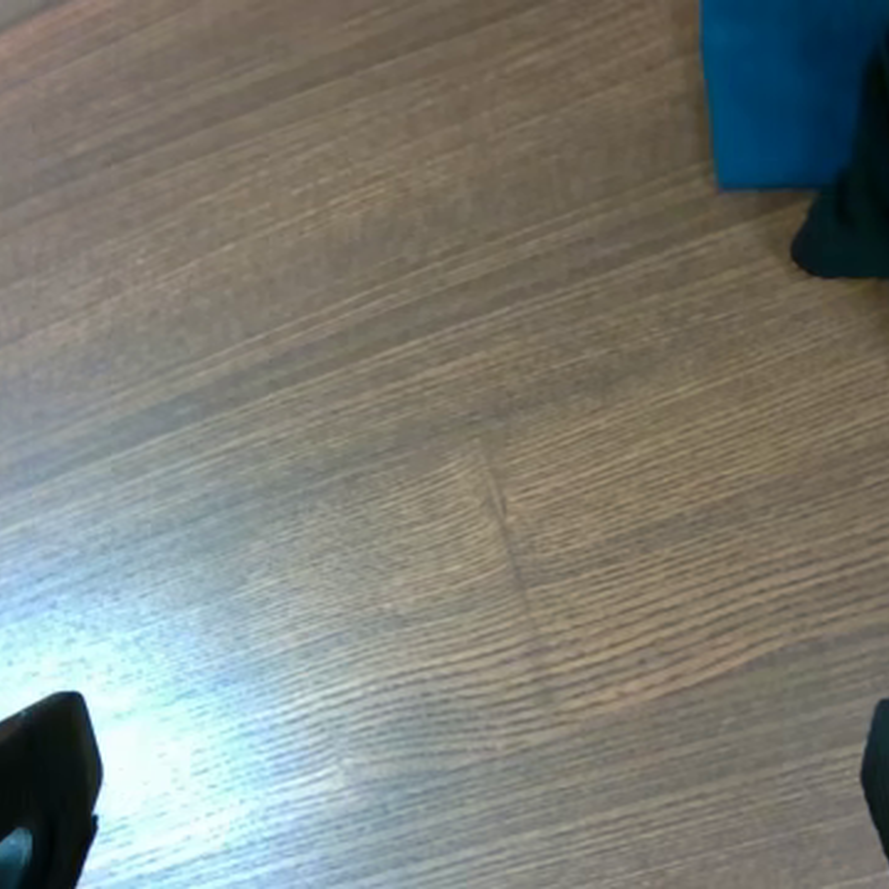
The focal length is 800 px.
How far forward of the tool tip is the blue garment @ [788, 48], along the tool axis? That'd be 0.241 meters.
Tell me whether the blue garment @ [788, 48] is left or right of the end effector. That's right.
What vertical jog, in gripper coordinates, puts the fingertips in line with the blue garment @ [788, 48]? It's 0.081 meters up in the gripper's frame.
